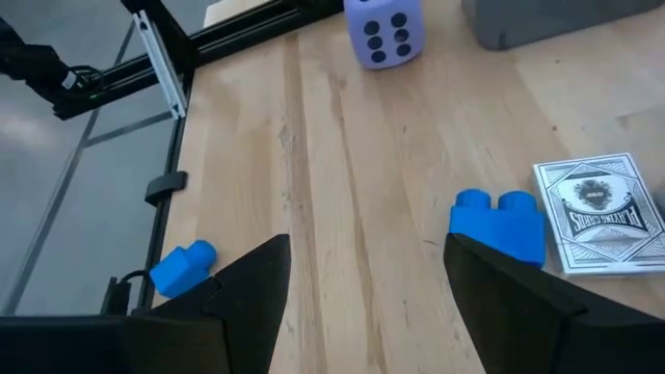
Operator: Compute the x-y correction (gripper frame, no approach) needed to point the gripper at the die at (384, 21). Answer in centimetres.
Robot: Right 4.2 cm, up 9.8 cm.
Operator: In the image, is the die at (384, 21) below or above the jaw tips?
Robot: Above.
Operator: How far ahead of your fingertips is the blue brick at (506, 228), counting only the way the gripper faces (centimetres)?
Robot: 12.1 cm.
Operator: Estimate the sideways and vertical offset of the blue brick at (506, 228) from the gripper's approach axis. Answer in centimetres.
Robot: Right 11.3 cm, down 5.5 cm.
